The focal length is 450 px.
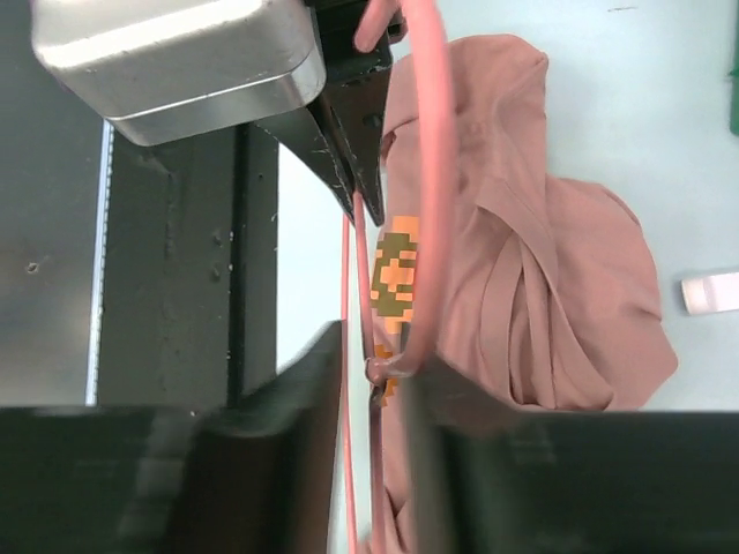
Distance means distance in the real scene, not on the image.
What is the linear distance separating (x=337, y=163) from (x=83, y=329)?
0.34 m

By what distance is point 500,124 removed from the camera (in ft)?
1.09

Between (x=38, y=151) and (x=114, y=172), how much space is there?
0.08 m

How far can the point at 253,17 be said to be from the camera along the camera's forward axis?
6.9 centimetres

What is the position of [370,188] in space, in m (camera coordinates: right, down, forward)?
(-0.002, -0.041, 0.204)

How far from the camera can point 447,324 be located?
343 mm

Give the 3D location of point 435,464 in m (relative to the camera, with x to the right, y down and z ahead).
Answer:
(0.009, 0.027, 0.067)

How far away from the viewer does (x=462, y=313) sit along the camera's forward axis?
0.34m

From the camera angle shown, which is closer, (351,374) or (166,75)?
(166,75)

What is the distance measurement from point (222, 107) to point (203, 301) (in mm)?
333

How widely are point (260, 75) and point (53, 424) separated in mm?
68

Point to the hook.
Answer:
(433,173)

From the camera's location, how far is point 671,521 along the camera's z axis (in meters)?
0.03

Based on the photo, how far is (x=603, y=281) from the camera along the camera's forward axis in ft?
1.01

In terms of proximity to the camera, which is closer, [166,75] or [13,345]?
[166,75]

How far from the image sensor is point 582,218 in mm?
328

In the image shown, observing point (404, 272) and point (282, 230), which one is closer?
point (404, 272)

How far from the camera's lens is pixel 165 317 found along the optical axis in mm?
395
